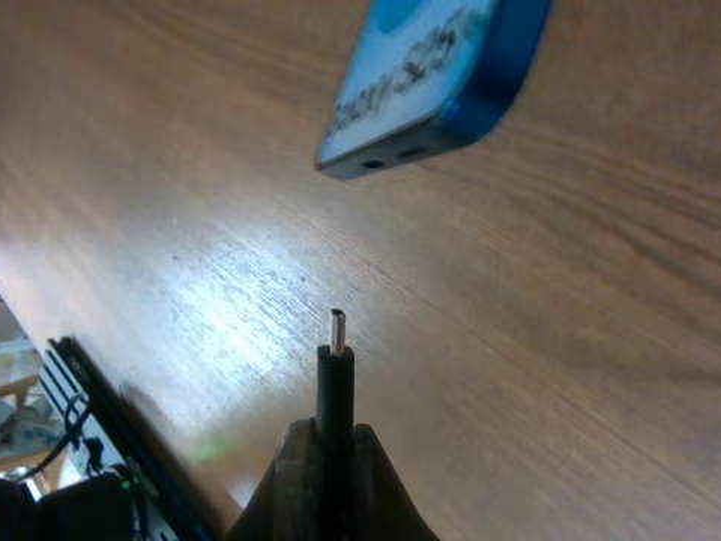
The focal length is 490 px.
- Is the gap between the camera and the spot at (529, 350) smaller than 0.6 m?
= yep
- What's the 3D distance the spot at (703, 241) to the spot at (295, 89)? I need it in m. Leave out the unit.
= 0.232
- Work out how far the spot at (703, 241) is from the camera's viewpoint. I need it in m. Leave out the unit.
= 0.192
